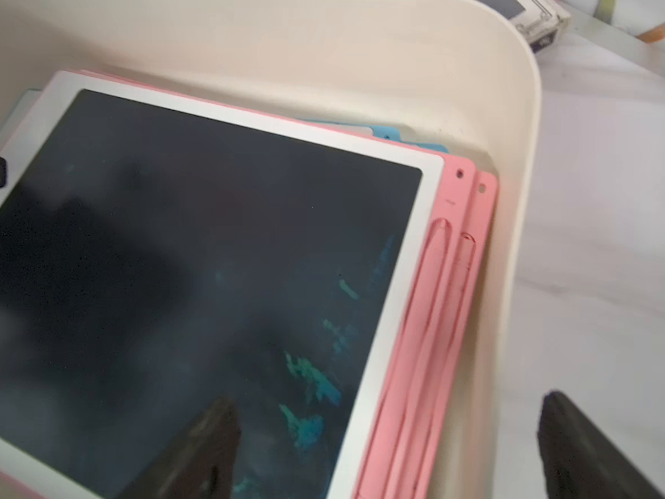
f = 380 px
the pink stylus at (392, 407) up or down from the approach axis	down
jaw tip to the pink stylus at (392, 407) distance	6 cm
